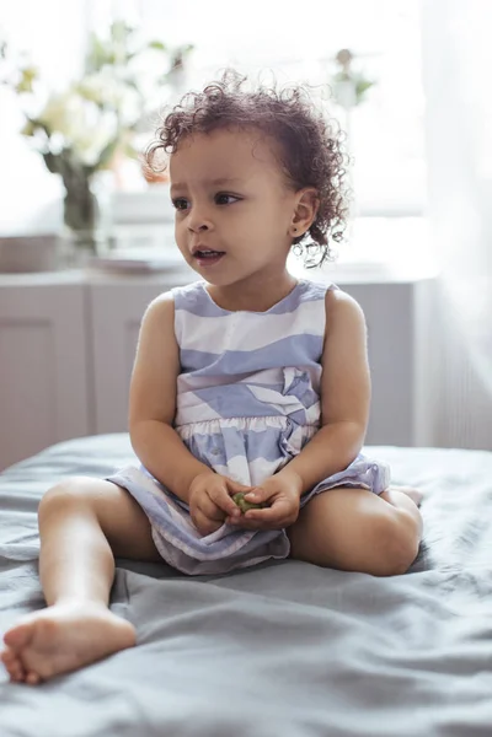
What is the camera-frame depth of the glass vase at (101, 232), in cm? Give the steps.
Edges: (91, 179), (94, 266)
Physical span parallel to the image plane ~ 21.1 cm
Span in pixels = sqrt((94 - 91)**2 + (266 - 179)**2) = 87 px
Focal length ~ 990 px
Depth = focal length * physical span / span in pixels = 990 * 21.1 / 87 = 240.1 cm
